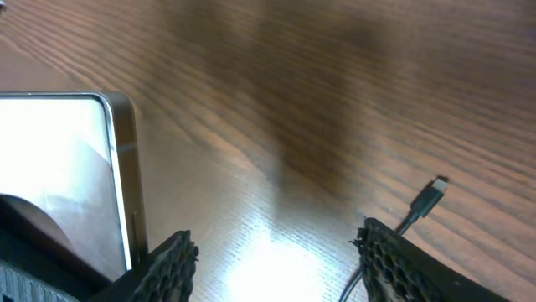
What's the left/right, up/down, in/out move that gets the jaws onto the phone? Reply in plain English.
5.8 centimetres to the left, 3.2 centimetres up and 0.1 centimetres back, relative to the hand.
